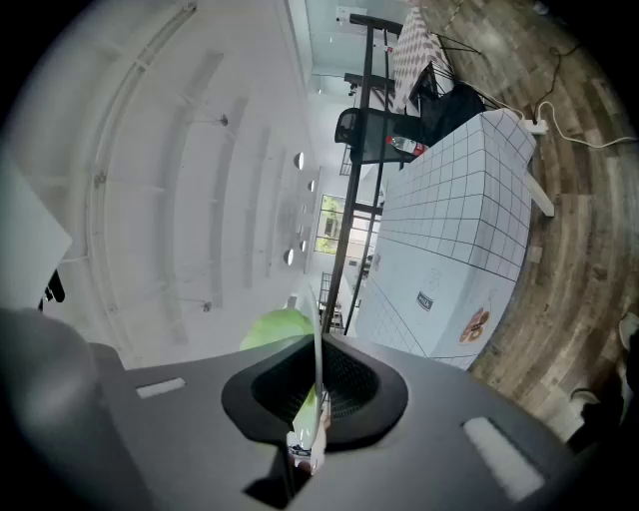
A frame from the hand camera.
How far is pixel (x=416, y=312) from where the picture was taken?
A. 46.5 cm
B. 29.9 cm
A

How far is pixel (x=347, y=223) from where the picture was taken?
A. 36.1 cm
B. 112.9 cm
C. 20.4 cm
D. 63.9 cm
B

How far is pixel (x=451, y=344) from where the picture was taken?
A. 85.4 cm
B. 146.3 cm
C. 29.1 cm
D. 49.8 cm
C

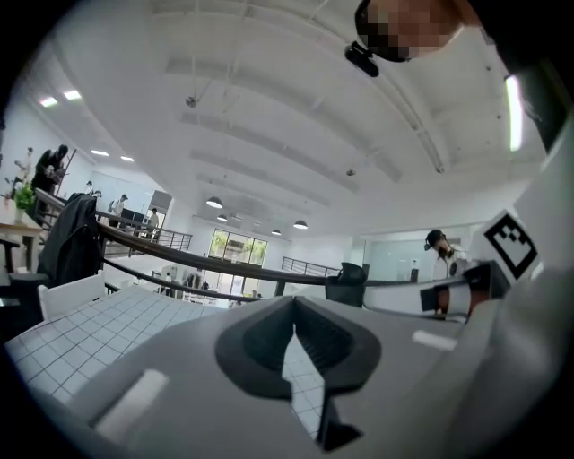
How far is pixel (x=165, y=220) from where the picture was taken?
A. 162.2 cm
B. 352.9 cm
B

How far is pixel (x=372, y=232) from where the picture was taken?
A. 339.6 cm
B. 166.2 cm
A

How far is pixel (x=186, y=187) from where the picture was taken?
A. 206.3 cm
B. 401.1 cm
B

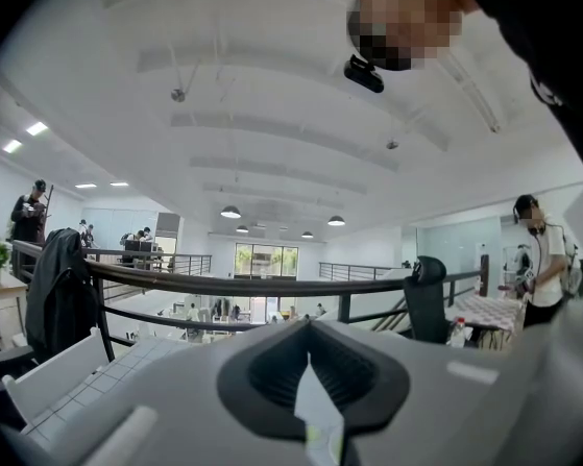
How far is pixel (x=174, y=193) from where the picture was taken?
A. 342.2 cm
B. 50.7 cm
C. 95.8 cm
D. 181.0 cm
A

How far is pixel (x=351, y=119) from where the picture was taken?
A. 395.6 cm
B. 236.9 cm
B

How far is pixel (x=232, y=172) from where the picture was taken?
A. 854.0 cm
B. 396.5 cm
B

